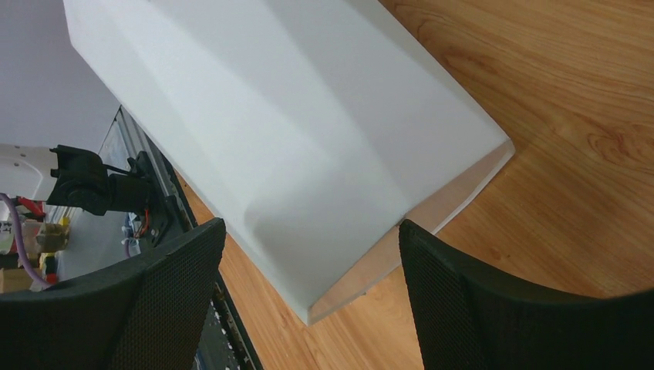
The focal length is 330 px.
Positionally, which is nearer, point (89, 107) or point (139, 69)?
point (139, 69)

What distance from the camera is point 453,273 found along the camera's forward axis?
3.43 inches

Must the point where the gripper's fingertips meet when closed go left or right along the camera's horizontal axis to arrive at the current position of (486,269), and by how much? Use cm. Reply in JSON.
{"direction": "right", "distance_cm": 5.0}

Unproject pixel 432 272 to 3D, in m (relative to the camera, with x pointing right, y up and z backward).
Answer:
(0.034, -0.028, -0.104)

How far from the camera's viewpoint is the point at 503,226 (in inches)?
9.29

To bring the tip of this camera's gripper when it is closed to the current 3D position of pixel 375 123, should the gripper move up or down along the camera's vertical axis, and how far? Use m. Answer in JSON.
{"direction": "up", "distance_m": 0.048}

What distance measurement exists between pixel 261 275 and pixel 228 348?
0.104 m

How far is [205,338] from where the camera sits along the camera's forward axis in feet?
1.412

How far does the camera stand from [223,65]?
0.176 metres

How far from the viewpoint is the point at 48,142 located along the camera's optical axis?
0.732 meters

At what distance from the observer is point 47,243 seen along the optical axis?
82.7 cm

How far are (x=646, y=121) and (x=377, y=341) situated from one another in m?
0.242

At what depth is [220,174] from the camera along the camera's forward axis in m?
0.188

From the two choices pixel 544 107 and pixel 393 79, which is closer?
pixel 393 79

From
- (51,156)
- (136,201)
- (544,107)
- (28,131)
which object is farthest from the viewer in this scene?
(28,131)

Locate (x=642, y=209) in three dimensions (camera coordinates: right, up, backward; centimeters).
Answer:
(18.6, -1.5, -19.2)

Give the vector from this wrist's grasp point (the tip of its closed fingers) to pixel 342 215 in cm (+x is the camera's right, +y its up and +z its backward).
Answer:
(1.5, 0.4, -0.6)

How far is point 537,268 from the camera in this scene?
8.64 inches

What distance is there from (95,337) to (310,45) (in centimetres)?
15.1

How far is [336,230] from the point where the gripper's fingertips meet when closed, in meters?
0.014

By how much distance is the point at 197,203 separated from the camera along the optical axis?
0.494 meters

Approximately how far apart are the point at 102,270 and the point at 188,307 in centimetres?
3.4

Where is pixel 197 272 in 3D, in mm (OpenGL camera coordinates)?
(-45, -32, -118)

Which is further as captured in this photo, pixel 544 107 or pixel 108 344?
pixel 544 107

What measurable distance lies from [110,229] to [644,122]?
2.642 ft

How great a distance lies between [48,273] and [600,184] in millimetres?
1134

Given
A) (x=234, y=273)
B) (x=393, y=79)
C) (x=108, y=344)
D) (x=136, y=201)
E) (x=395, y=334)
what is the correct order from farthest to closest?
(x=136, y=201), (x=234, y=273), (x=395, y=334), (x=393, y=79), (x=108, y=344)
